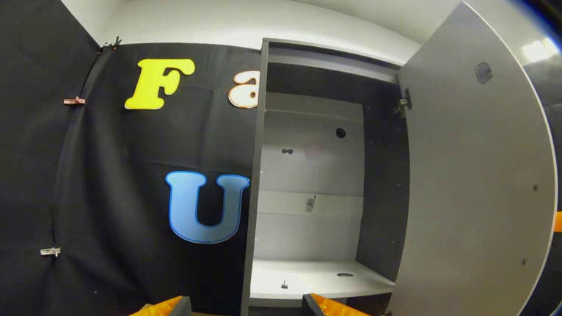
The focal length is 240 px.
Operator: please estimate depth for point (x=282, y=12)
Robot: 1.186m
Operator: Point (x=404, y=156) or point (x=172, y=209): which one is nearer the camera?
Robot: point (x=404, y=156)
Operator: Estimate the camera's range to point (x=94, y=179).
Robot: 0.705m
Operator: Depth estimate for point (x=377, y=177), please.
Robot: 0.668m
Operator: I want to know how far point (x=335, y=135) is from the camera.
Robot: 0.788m
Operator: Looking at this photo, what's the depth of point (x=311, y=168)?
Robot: 0.748m
